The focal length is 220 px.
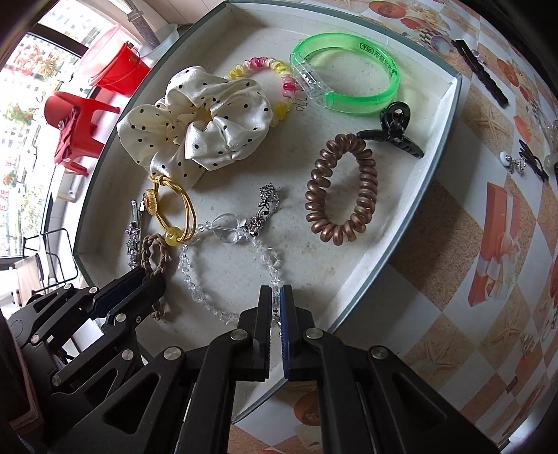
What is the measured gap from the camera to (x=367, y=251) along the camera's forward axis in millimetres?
117

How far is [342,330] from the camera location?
124 mm

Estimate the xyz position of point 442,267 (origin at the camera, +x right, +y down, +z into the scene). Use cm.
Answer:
(11.1, 1.9, 10.7)

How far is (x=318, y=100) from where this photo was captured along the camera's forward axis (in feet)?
0.379

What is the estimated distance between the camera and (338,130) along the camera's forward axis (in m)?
0.117

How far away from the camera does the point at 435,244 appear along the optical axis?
10.9 centimetres

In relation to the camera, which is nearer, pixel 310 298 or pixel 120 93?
pixel 310 298

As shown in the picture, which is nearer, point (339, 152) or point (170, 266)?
point (339, 152)

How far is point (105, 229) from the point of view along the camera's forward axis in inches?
6.53

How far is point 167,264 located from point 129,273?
33 millimetres

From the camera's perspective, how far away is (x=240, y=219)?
0.433 feet

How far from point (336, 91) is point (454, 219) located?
0.117m

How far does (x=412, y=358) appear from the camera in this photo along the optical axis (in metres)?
0.111

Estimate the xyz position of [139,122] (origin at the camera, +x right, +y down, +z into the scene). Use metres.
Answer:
(-0.078, -0.068, 0.093)

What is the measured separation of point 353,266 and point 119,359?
138mm

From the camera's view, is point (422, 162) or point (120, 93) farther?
point (120, 93)

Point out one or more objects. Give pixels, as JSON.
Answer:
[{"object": "clear glassy bead bracelet", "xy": [230, 265]}, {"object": "translucent green plastic bangle", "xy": [349, 73]}]

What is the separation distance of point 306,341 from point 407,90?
17.1 cm
